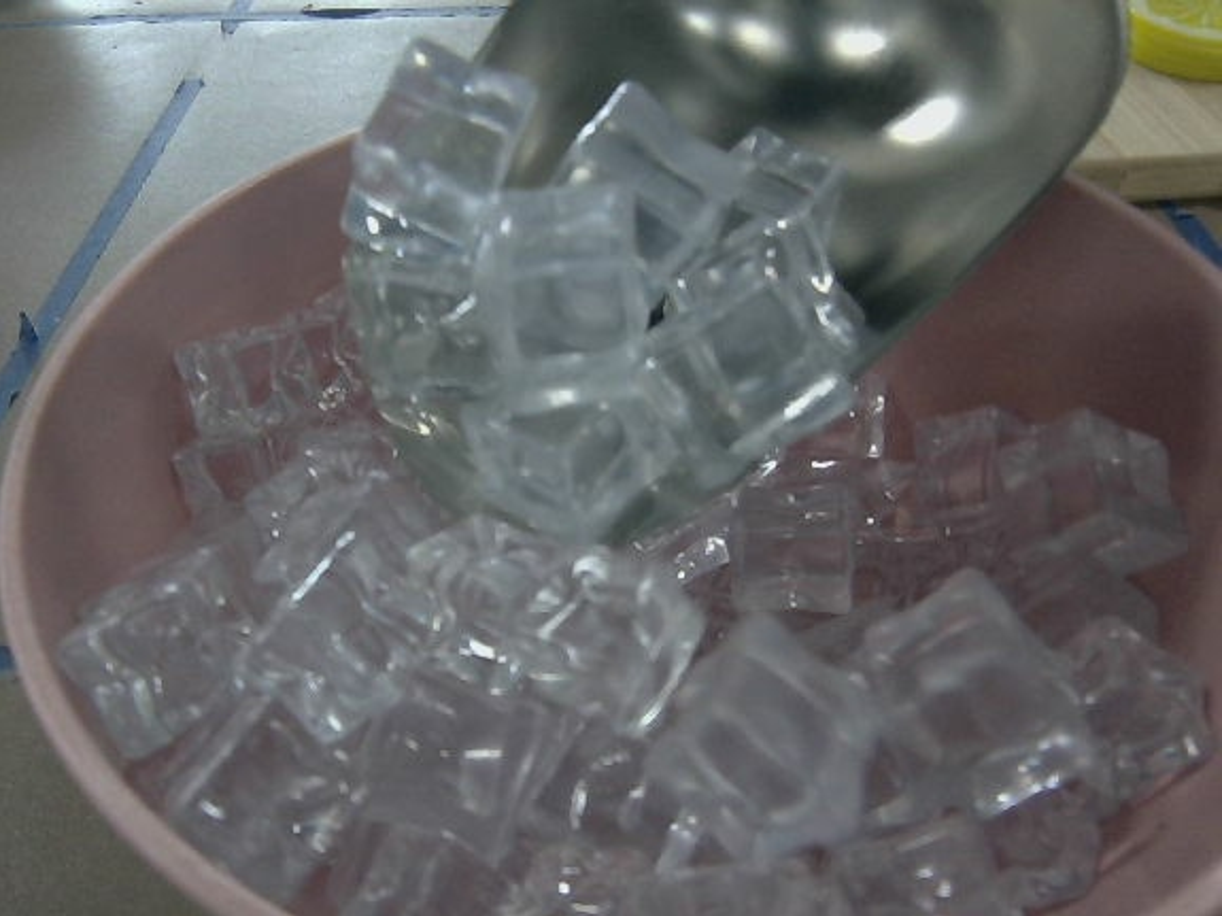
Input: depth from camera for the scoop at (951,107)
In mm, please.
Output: 184 millimetres
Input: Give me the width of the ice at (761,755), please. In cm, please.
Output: 2.9 centimetres
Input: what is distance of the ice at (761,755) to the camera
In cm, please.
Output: 13.7 centimetres
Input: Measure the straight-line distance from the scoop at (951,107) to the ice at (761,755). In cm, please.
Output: 12.8 centimetres
